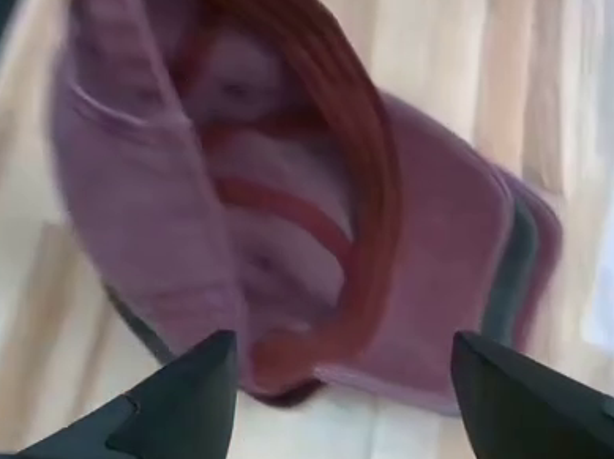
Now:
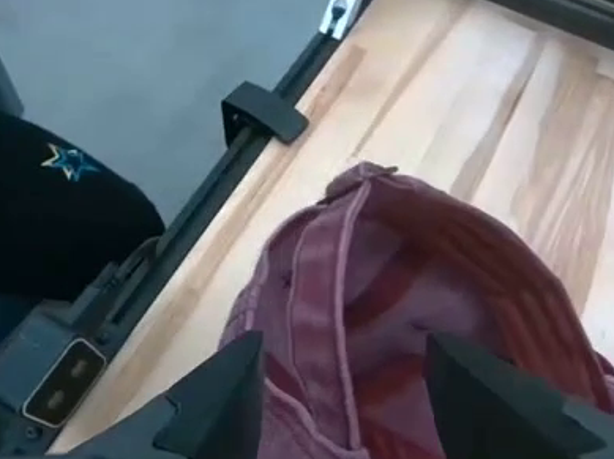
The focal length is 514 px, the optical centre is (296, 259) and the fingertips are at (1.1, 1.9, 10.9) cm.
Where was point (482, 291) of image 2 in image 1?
[276, 39]
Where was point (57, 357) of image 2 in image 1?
out of view
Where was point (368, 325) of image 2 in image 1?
[188, 92]
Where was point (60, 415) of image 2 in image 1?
out of view
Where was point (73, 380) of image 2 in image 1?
out of view
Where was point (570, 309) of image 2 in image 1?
[347, 43]
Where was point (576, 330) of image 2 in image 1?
[355, 61]
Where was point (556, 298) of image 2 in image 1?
[335, 34]
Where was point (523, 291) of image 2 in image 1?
[308, 32]
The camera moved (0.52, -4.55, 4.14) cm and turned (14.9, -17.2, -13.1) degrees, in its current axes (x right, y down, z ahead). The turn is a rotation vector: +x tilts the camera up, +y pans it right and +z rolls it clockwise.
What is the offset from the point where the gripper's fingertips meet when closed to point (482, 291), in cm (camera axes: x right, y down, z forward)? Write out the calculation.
Same point in image 1: (276, 39)
Lens distortion: small
With the camera's turn undone = (276, 39) rotated by (-14.9, 17.2, 13.1) degrees = (464, 196)
Shift in y = 196 - 291 = -95 px
Pixels from centre = 196 - 259 = -63 px
Depth = (focal length * move down - pixels from centre * move ahead) / shift = (514 * (-4.55) - (-63) * 4.14) / (-95) = (-2338.7 - (-260.82)) / (-95) = -2077.88 / (-95) = 21.9 cm
Right of the camera = (x - centre x) * depth / focal length = (482 - 296) * 21.9 / 514 = 7.9 cm
Down from the camera = (y - centre y) * depth / focal length = (291 - 259) * 21.9 / 514 = 1.4 cm
Offset = (right, down, depth) - fingertips = (7.9, 1.4, 21.9) - (1.1, 1.9, 10.9) = (6.8, -0.5, 11.0) cm
If I closed now, would that point be between the fingertips? no
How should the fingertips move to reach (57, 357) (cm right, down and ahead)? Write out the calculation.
Same point in image 1: out of view, so can't triangulate
Depth ~ 23.6 cm
Right of the camera = (x - centre x) * depth / focal length = (57 - 296) * 23.6 / 514 = -11.0 cm
Down from the camera = (y - centre y) * depth / focal length = (357 - 259) * 23.6 / 514 = 4.5 cm
Offset = (right, down, depth) - fingertips = (-11.0, 4.5, 23.6) - (1.1, 1.9, 10.9) = (-12.1, 2.6, 12.7) cm
If I closed now, would that point be between the fingertips? no
